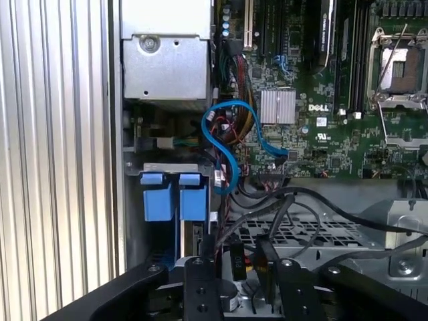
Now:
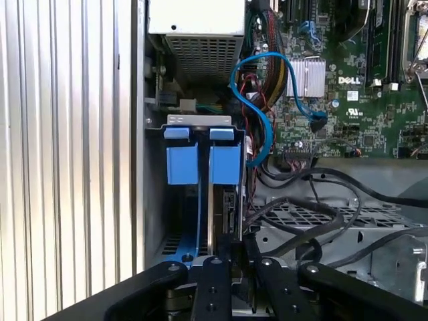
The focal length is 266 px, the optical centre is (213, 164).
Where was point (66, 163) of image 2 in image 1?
[61, 182]
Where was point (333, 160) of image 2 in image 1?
[303, 179]
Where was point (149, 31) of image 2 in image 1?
[125, 96]
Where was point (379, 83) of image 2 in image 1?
[344, 113]
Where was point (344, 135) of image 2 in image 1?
[313, 157]
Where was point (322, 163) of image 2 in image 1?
[293, 182]
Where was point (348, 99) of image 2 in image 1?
[318, 125]
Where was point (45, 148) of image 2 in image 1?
[42, 168]
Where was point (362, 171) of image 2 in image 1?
[331, 188]
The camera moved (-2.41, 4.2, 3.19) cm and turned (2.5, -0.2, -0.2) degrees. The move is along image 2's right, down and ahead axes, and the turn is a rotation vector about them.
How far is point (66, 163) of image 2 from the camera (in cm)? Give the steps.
In image 1: (61, 182)
Lens distortion: small
With the camera's turn undone = (61, 182) rotated by (-2.5, 0.2, 0.2) degrees = (62, 193)
Disparity in y = 193 - 163 = 30 px
Pixels from centre = 193 - 164 = 29 px
Depth = (focal length * move down - pixels from centre * move ahead) / disparity = (266 * 4.2 - 29 * 3.19) / 30 = (1117.2 - 92.51) / 30 = 1024.69 / 30 = 34.2 cm
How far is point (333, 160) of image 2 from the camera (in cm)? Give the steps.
In image 1: (303, 179)
Lens distortion: small
With the camera's turn undone = (303, 179) rotated by (-2.5, 0.2, 0.2) degrees = (304, 191)
Disparity in y = 191 - 160 = 31 px
Pixels from centre = 191 - 164 = 27 px
Depth = (focal length * move down - pixels from centre * move ahead) / disparity = (266 * 4.2 - 27 * 3.19) / 31 = (1117.2 - 86.13) / 31 = 1031.07 / 31 = 33.3 cm
